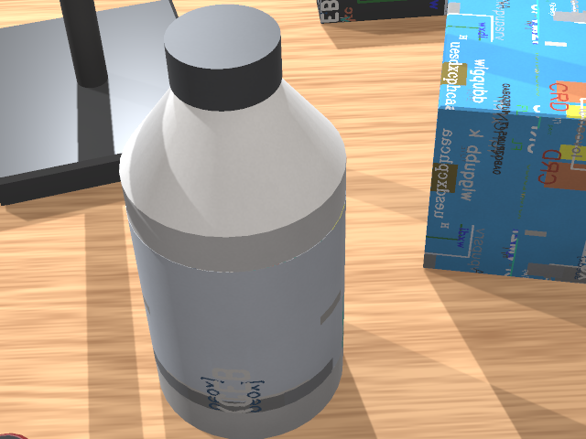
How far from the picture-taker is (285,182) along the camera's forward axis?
10.20 inches

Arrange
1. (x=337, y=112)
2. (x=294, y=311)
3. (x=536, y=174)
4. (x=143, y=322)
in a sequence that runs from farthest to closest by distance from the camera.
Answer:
(x=337, y=112) > (x=143, y=322) > (x=536, y=174) > (x=294, y=311)

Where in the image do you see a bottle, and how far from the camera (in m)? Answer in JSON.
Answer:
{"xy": [238, 230], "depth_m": 0.257}

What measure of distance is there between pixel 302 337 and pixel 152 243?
0.06 metres

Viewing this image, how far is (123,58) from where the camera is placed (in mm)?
455

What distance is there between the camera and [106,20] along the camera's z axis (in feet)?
1.57

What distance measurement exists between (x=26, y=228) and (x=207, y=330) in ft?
0.47

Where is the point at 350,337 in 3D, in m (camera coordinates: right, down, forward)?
(0.020, 0.042, 0.352)

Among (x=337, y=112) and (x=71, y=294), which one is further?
(x=337, y=112)

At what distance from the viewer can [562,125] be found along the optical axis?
0.32m

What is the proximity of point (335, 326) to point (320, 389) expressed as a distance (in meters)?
0.02

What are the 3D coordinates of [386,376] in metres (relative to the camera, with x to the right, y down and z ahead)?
(0.032, 0.054, 0.339)

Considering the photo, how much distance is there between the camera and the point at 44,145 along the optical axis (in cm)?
41.1

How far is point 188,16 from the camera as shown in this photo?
25.9 cm

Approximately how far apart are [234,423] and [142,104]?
0.555ft

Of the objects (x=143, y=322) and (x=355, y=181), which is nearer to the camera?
(x=143, y=322)

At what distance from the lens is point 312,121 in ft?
0.89

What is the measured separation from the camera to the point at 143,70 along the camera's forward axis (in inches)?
17.64
